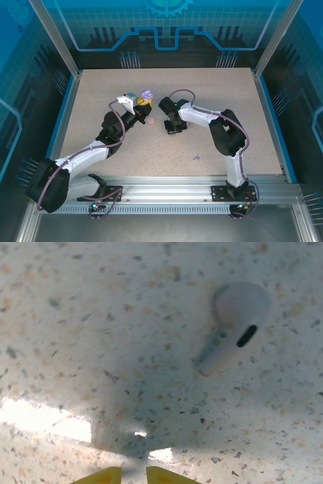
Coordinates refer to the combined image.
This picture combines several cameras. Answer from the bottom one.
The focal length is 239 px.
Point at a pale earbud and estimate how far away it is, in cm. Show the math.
Location: (233, 324)
Opposite edges: (228, 362), (248, 282)
Size in pixels = √((248 − 228)² + (362 − 282)²) = 82 px
Physical size ≈ 2.7 cm
Distance = focal length × physical size ÷ size in pixels = 239 × 2.7 ÷ 82 = 7.9 cm
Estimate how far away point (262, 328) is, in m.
0.09
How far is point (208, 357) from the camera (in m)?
0.09
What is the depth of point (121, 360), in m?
0.09
